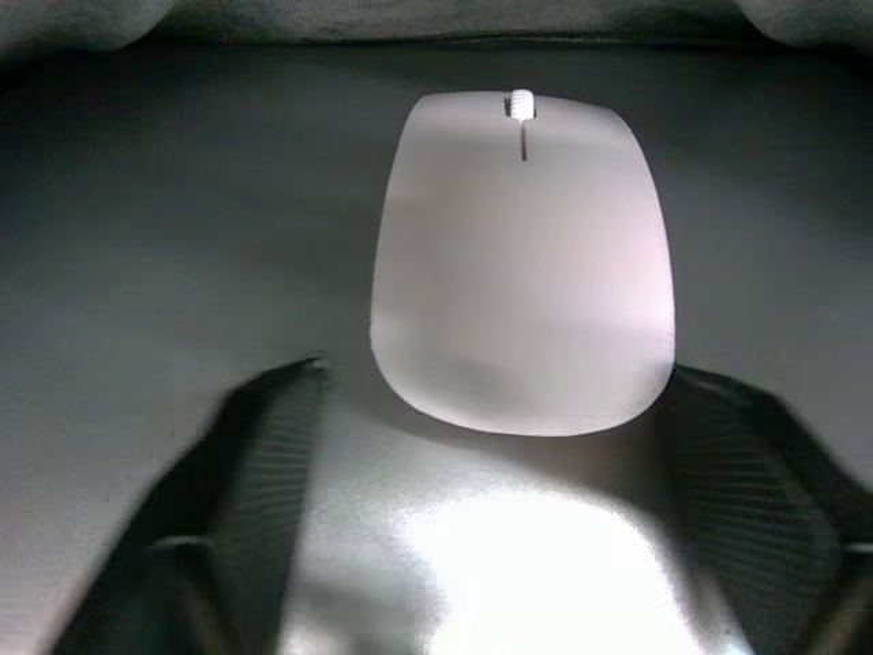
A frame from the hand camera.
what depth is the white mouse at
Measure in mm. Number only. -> 94
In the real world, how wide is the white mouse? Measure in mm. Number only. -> 57
